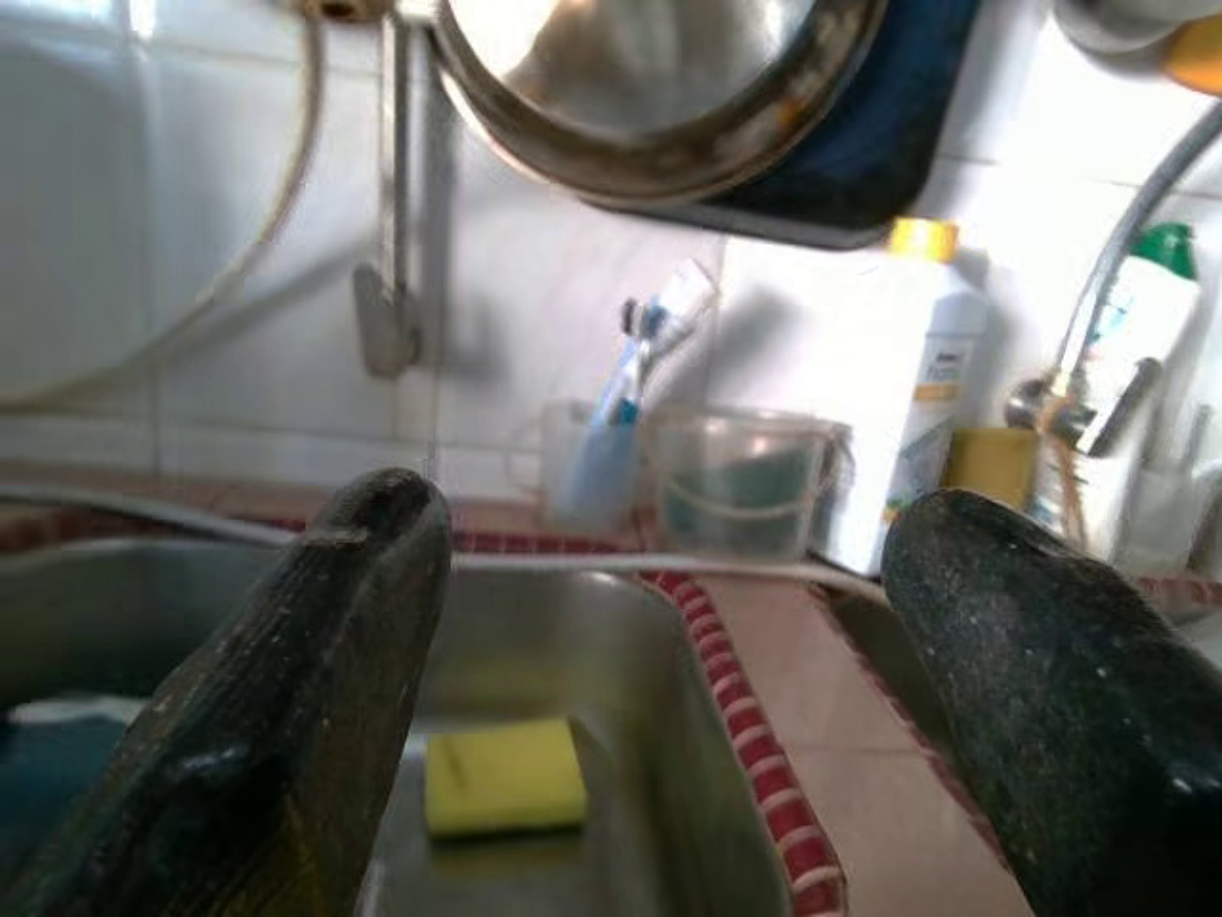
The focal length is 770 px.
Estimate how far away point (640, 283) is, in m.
0.532
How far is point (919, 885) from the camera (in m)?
0.258
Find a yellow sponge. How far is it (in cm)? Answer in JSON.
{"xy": [506, 778], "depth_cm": 47.0}
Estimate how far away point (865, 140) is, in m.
0.471
